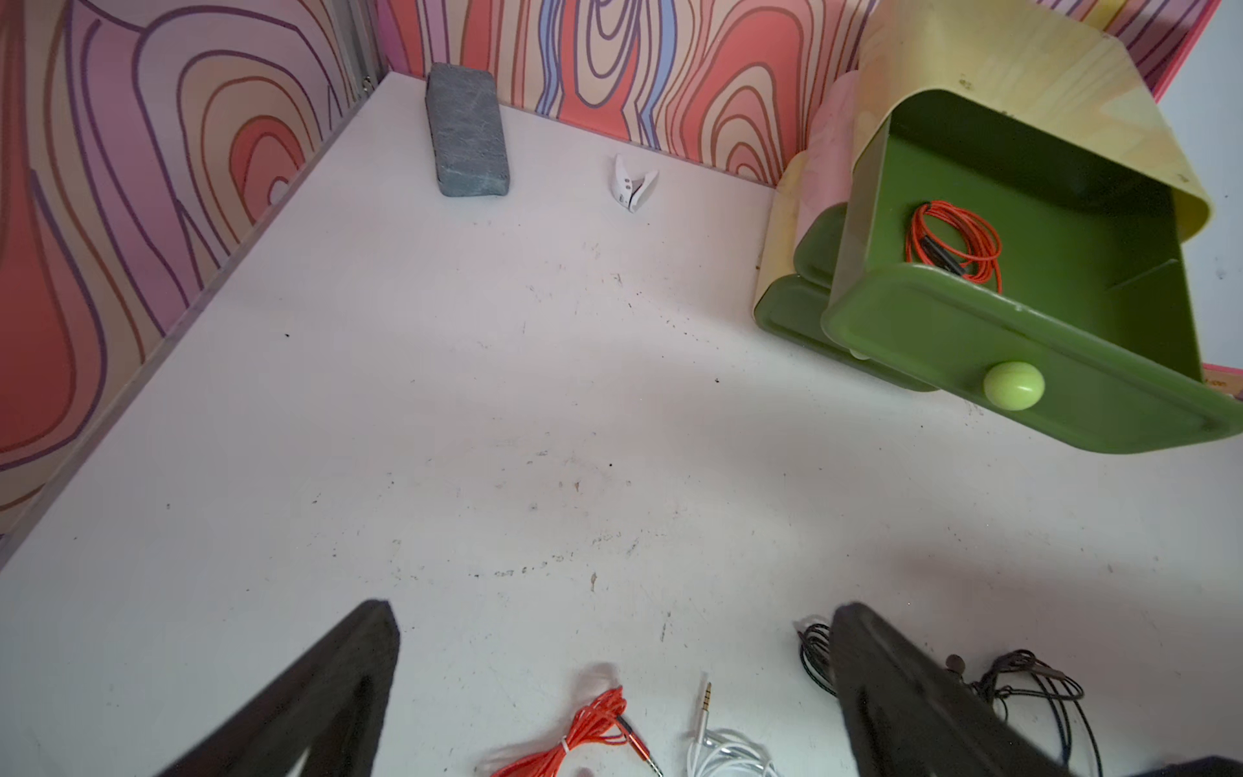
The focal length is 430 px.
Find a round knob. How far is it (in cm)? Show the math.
Pixel: (1012, 381)
Edges: (1014, 361), (1014, 410)
Apparent size = 410 - 361 = 49 px
Real size: about 2.4 cm
Distance from the camera = focal length * real size / apparent size = 430 * 2.4 / 49 = 21.1 cm
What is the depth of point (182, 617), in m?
0.24
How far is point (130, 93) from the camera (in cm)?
30.0
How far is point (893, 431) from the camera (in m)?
0.41
